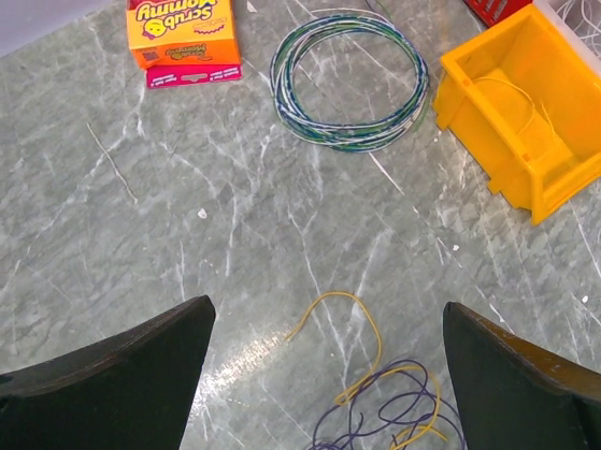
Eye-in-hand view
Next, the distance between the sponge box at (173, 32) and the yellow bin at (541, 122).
0.403 meters

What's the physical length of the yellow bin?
0.184 meters

